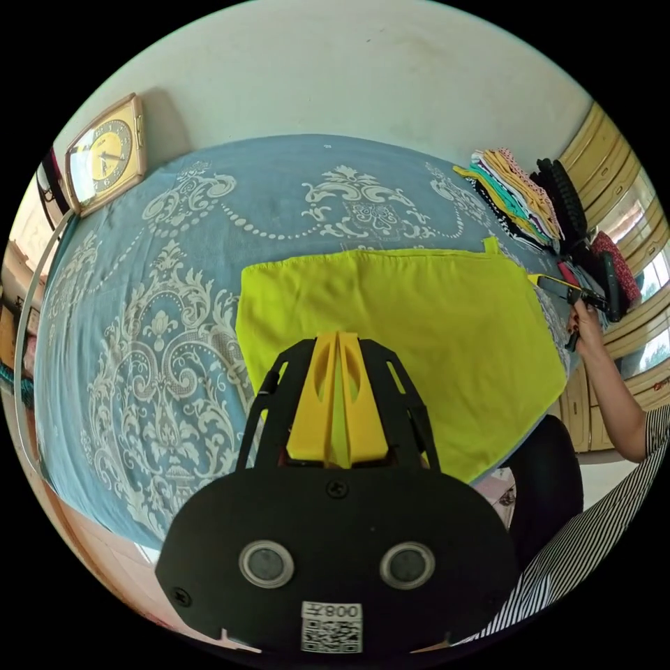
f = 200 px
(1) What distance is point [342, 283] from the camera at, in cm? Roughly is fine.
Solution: Approximately 33 centimeters
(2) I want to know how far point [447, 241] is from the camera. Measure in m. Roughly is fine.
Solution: Approximately 0.48 meters
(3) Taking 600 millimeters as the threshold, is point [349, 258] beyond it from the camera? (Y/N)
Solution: N
